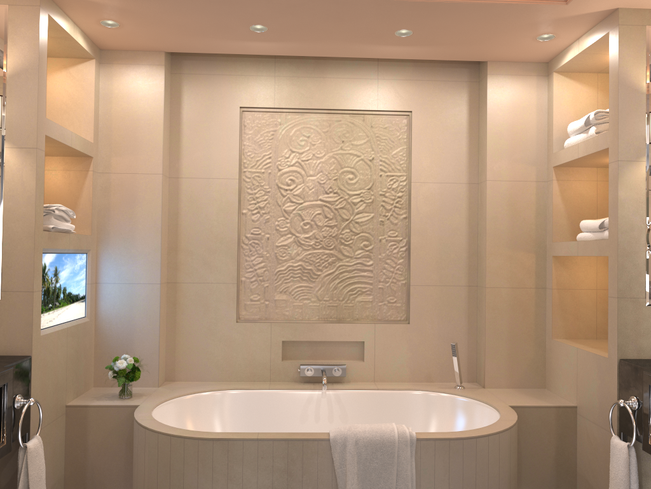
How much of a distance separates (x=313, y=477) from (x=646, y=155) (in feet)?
6.94

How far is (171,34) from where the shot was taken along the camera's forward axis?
3.04m

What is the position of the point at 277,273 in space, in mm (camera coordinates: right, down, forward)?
(-297, 179, 3491)

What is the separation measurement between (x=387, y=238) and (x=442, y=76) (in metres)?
1.07

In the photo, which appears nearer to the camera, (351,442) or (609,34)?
(351,442)

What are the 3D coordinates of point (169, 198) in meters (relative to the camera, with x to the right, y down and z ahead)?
(-0.95, -0.28, 3.44)

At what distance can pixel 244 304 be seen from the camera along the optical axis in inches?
137

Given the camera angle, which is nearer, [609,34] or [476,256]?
[609,34]

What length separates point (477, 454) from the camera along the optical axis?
247 centimetres

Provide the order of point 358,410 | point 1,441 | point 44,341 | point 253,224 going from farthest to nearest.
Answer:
point 253,224 → point 358,410 → point 44,341 → point 1,441

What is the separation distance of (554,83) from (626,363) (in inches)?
66.2

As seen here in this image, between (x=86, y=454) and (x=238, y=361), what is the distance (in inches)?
37.9

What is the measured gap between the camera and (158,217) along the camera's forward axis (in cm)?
329

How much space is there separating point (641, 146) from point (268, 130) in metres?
2.04

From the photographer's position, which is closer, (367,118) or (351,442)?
(351,442)

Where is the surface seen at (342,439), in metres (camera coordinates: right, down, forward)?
(0.07, 0.82, 2.38)

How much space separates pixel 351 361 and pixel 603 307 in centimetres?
153

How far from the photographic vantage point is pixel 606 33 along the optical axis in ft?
9.05

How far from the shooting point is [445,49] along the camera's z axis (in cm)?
321

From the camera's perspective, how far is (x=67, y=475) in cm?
287

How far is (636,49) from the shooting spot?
2.65 m

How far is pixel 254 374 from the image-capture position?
3447 mm

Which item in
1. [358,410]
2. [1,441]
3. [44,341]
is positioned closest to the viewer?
[1,441]
